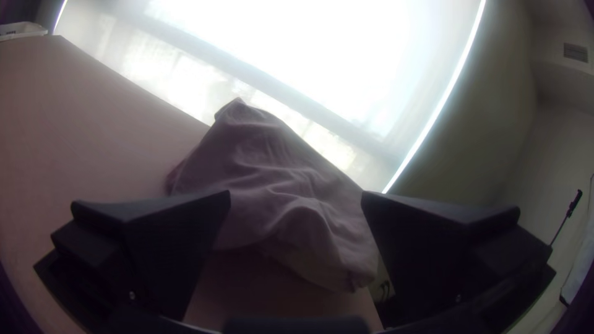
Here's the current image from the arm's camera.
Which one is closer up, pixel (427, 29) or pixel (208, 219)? Pixel (208, 219).
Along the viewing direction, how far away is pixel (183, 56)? 59.4 cm.
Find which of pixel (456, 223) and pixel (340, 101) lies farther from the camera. Pixel (340, 101).
